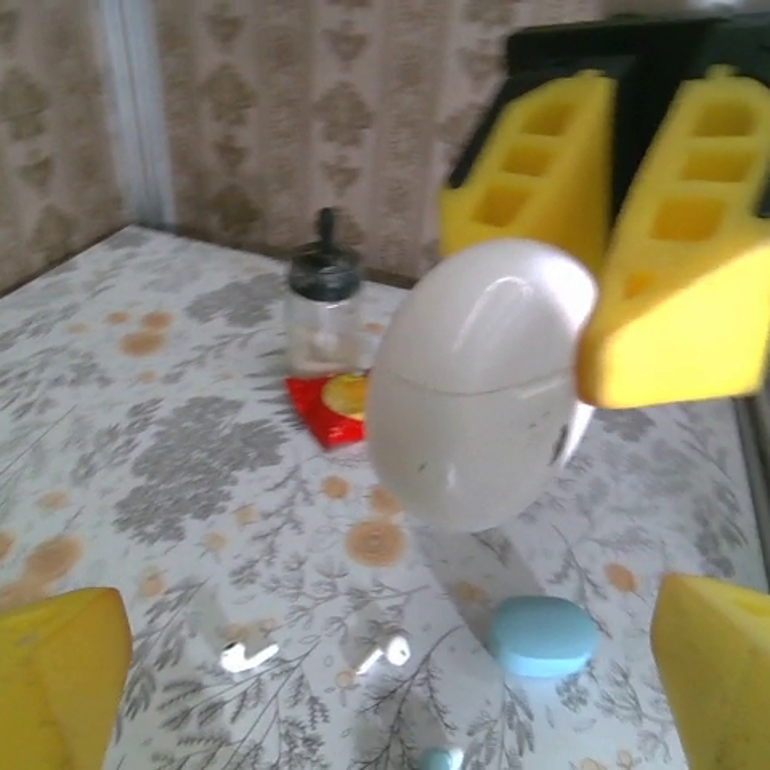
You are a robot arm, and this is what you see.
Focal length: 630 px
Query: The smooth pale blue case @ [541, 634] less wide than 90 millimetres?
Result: Yes.
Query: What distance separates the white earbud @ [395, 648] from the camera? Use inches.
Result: 13.7
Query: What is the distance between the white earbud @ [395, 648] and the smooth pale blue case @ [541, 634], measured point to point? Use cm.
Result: 8.1
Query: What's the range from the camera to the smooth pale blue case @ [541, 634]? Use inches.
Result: 13.5
